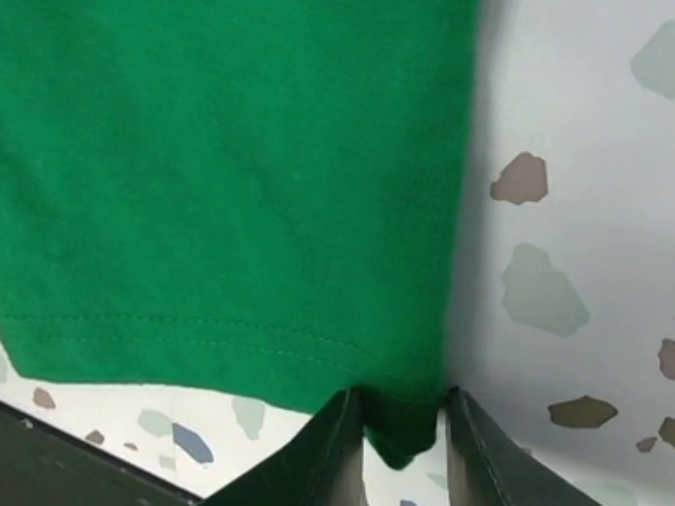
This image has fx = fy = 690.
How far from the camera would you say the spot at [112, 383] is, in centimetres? I'd say 17.8 centimetres.
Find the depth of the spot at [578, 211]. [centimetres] The spot at [578, 211] sits about 11.4 centimetres away.
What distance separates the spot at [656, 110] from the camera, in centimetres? The camera is 10.0 centimetres from the spot at [656, 110].
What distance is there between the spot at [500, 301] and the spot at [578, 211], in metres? About 0.025 metres, straight-line.
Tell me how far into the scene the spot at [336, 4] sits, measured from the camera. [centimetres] 11.4 centimetres.
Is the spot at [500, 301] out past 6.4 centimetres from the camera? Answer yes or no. Yes.
